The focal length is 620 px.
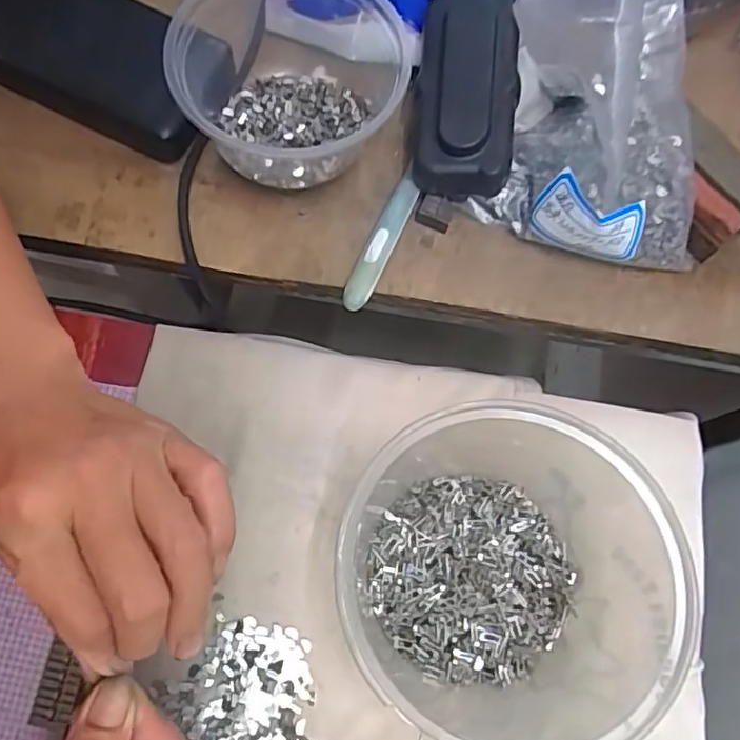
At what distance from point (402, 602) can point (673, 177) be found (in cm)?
24.5

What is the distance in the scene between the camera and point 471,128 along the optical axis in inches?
12.32

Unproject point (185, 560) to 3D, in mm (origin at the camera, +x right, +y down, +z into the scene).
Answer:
(-58, 60, 188)

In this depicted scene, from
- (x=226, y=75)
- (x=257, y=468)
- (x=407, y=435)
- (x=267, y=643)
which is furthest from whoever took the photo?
(x=226, y=75)

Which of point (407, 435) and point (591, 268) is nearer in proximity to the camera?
point (407, 435)

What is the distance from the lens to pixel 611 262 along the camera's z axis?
346 millimetres

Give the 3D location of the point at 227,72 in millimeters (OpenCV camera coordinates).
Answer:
(-80, -165, 353)

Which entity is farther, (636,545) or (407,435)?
(636,545)

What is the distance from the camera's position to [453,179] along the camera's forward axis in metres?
0.330

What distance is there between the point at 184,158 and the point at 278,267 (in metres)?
0.081

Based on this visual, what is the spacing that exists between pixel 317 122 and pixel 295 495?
7.90 inches

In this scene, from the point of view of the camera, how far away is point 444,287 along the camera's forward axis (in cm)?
33.3

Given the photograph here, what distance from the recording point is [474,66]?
1.069 ft

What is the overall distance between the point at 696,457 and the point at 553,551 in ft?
0.353

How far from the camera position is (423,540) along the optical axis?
0.300 meters

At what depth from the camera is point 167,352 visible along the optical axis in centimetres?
34.5

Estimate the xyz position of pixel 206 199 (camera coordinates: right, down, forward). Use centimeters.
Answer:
(-9.0, -9.2, 33.9)

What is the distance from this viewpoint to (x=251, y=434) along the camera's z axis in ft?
1.072

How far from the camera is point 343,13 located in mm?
352

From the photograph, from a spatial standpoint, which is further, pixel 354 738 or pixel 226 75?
pixel 226 75

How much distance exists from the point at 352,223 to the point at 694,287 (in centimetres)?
18.6

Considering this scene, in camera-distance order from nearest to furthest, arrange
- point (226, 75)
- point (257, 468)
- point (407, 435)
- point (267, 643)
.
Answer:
point (407, 435)
point (267, 643)
point (257, 468)
point (226, 75)
